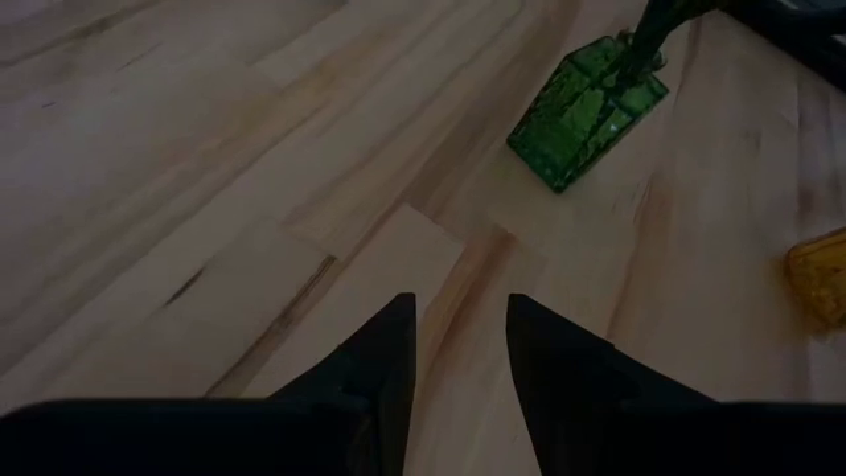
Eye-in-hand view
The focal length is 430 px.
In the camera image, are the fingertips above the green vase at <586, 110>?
no
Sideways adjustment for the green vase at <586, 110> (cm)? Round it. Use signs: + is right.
+8
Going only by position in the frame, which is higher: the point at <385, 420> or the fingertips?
the fingertips
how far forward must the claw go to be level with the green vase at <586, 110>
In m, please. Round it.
0.16
